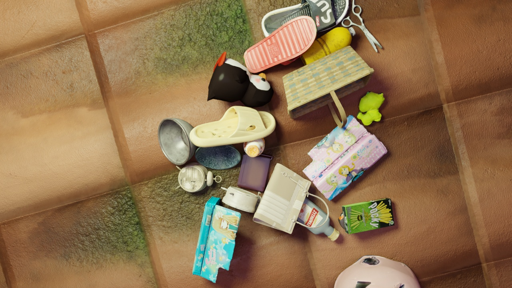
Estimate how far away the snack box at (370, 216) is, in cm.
109.2
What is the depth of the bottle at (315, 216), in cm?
111.7
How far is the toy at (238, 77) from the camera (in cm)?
106.5
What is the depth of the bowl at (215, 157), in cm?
110.9
